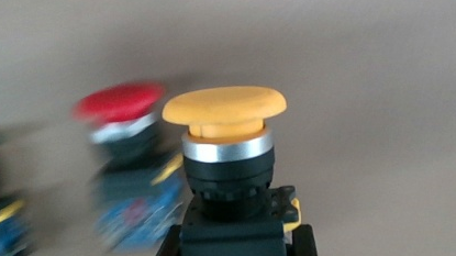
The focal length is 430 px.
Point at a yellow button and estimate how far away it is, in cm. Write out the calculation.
Pixel: (228, 111)
Opposite edges: (163, 115), (283, 110)
Span in pixels = sqrt((283 - 163)^2 + (115 - 110)^2) = 120 px
Physical span ≈ 4.0 cm
Depth = focal length * physical span / span in pixels = 430 * 4.0 / 120 = 14.3 cm
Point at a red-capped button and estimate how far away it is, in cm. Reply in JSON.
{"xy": [128, 101], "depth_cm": 20.6}
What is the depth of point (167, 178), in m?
0.216
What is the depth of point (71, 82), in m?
0.226
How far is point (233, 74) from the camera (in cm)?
22.6
